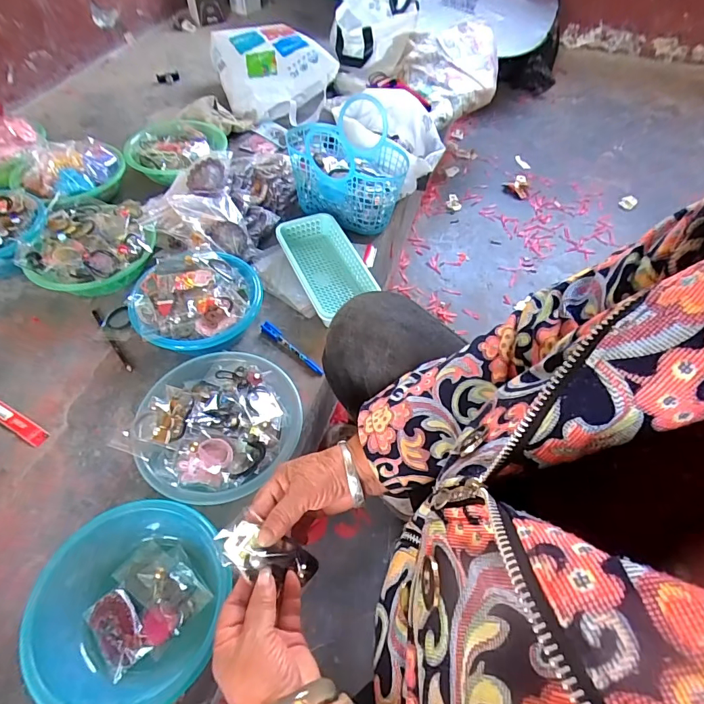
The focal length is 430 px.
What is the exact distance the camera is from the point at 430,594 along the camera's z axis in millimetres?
209

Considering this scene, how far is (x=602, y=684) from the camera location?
10.5 centimetres

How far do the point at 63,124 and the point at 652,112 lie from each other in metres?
2.203

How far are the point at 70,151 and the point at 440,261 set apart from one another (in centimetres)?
97.3

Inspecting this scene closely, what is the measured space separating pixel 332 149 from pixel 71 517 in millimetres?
883

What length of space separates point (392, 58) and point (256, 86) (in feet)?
1.529

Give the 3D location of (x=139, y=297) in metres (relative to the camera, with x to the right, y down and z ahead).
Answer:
(-0.378, -0.097, 0.770)

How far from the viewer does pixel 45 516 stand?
24.61 inches

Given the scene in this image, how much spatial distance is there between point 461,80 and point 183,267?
1083 millimetres

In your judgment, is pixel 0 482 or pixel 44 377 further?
pixel 44 377

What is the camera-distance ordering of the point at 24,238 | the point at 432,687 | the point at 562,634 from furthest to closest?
the point at 24,238 > the point at 432,687 > the point at 562,634

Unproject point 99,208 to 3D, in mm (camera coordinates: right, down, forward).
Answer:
(-533, -303, 914)

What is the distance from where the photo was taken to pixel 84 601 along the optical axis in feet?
1.836

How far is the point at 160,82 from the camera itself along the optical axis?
1.510 m

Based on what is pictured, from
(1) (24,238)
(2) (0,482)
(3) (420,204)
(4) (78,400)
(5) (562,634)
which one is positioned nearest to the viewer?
(5) (562,634)

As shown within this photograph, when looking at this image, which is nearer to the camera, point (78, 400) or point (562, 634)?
point (562, 634)

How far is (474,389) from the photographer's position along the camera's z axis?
0.386 m

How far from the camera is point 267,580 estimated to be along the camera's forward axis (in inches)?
14.57

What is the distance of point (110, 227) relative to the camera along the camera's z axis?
2.921 ft

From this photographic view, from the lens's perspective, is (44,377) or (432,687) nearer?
(432,687)

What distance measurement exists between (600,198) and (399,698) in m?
1.575

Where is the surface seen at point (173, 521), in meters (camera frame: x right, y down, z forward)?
(-0.241, 0.229, 0.586)

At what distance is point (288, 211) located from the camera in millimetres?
1035
